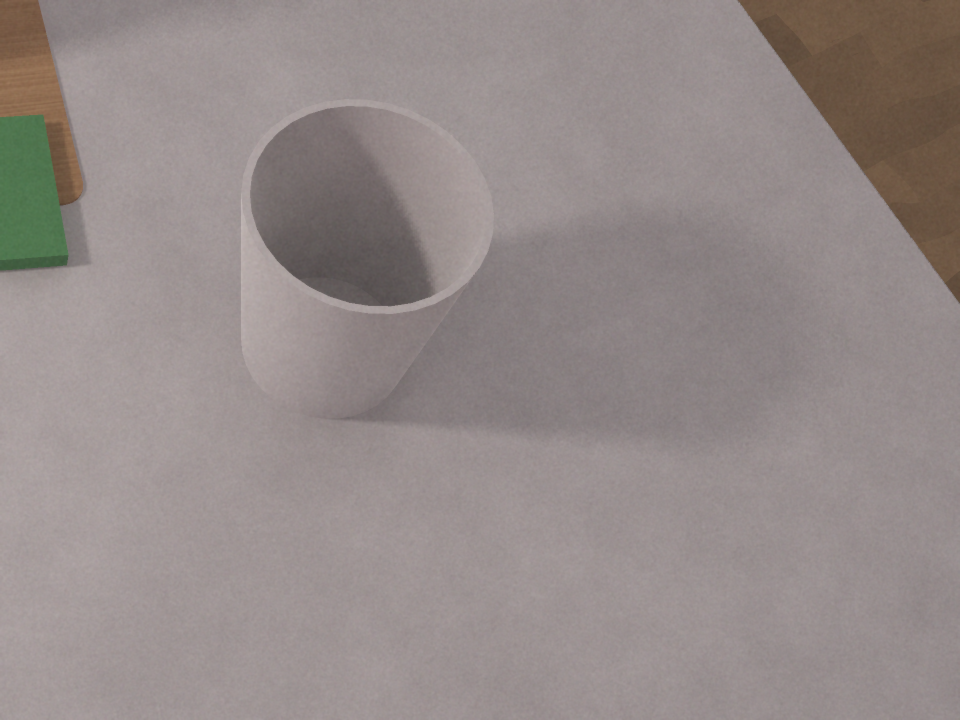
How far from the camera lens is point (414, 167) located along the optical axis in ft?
3.301

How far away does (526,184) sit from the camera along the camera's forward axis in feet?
3.635

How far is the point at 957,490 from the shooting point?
107.7 centimetres

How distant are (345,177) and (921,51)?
1.226 metres

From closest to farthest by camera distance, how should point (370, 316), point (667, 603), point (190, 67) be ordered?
point (370, 316) → point (667, 603) → point (190, 67)

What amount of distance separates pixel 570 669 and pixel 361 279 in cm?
17.1

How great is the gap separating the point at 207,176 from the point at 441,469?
151mm

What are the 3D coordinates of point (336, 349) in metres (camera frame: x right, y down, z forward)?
(-0.050, -0.004, 0.975)

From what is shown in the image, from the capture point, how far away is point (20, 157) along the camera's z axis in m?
1.054

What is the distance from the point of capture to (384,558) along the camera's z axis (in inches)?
39.76

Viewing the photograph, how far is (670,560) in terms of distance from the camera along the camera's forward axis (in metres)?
1.035

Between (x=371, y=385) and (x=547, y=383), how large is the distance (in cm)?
8.3

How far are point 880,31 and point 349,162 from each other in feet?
4.017

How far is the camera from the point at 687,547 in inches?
40.91

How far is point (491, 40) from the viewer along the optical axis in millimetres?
1141

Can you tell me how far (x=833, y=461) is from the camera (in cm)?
107.2

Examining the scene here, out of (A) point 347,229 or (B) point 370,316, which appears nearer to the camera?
(B) point 370,316

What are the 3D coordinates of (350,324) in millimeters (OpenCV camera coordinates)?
(-44, -12, 955)

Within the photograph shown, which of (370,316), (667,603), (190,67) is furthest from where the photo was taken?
(190,67)

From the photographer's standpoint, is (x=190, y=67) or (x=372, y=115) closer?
(x=372, y=115)

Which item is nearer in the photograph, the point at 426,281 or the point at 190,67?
the point at 426,281

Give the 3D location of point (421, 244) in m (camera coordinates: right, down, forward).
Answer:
(-0.022, -0.043, 1.025)

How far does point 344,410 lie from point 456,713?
0.123m
